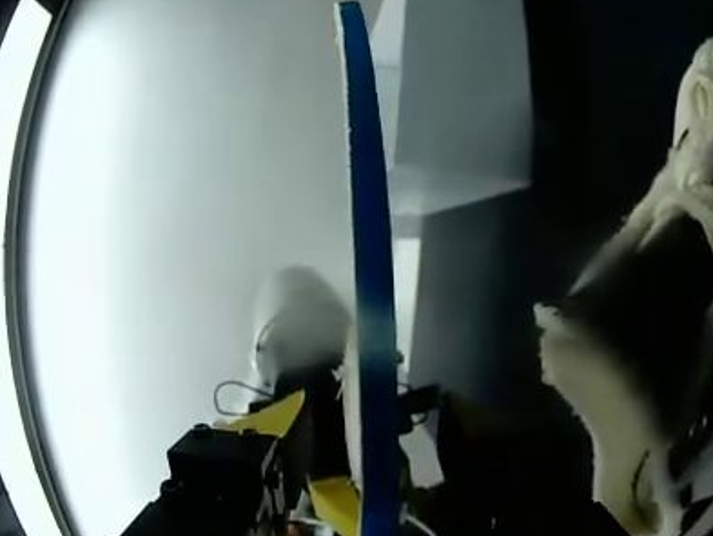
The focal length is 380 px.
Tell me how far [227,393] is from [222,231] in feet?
2.257

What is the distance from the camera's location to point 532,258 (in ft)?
1.111

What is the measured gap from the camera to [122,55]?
1381mm

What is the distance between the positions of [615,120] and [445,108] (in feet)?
0.513

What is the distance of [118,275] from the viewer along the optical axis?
148.9 cm

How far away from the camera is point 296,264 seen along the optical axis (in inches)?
61.93

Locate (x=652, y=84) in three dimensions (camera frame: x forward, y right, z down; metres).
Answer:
(0.175, 0.193, -0.121)

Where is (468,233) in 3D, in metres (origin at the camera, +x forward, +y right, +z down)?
(0.497, 0.150, -0.046)

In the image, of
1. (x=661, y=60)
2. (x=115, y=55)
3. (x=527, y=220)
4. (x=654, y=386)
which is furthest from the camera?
(x=115, y=55)

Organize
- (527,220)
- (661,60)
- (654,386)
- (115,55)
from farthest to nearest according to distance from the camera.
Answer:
(115,55) → (527,220) → (661,60) → (654,386)

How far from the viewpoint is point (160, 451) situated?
61.69 inches

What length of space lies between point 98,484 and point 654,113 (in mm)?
2517

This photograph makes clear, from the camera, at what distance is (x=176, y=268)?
4.984ft

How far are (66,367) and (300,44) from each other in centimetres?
191.3

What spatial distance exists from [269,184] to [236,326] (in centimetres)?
60.9

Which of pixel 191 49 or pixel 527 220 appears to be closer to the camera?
pixel 527 220

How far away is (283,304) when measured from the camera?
1.096ft

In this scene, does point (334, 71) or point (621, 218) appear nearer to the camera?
point (621, 218)

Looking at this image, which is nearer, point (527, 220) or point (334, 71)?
point (527, 220)

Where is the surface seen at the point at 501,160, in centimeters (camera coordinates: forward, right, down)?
(33.7, 13.7, -10.2)

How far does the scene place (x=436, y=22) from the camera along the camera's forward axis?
0.318 metres

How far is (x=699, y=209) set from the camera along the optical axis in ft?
0.283

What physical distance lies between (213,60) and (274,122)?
43.3cm
